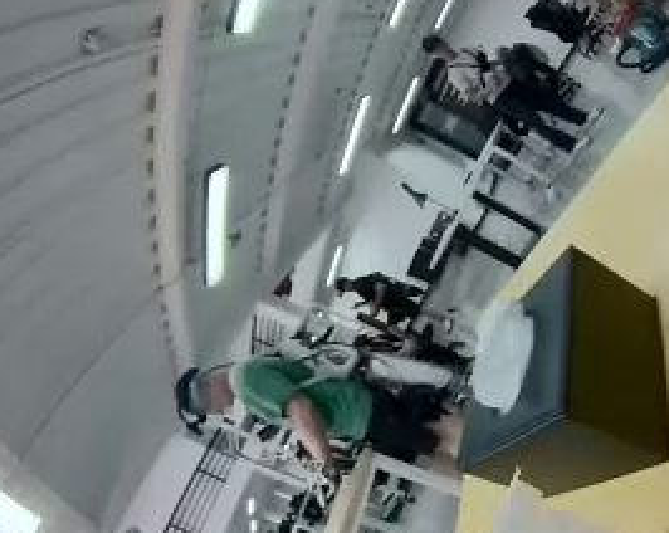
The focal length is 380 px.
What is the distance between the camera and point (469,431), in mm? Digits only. 204
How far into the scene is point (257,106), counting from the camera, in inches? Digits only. 150.5
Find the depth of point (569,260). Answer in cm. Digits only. 17.7
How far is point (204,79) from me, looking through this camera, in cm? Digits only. 296.0
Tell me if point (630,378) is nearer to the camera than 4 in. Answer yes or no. No
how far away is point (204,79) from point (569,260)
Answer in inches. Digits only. 129.7
